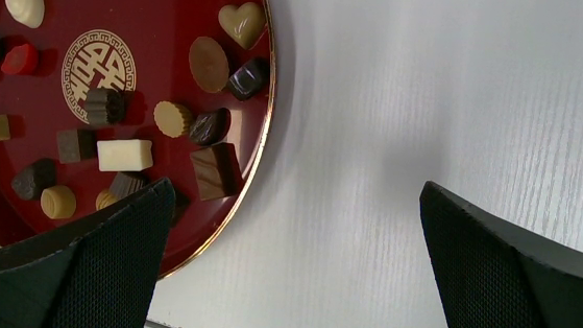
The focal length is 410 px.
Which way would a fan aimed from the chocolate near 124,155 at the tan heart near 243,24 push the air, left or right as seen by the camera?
right

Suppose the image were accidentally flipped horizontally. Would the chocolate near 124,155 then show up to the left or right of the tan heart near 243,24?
right

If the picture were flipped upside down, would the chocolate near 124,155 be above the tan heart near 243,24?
yes

